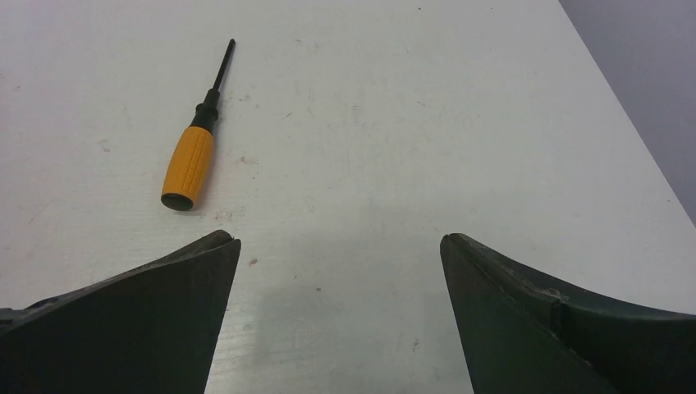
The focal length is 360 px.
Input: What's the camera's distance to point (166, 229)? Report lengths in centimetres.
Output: 21.8 centimetres
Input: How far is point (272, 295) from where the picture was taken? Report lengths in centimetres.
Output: 20.5 centimetres
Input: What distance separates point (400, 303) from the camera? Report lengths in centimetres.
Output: 21.0 centimetres
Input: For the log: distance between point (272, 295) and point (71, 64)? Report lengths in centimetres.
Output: 24.4 centimetres
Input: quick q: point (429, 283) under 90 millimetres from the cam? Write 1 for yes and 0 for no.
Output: 0
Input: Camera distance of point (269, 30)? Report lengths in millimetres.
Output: 310 millimetres
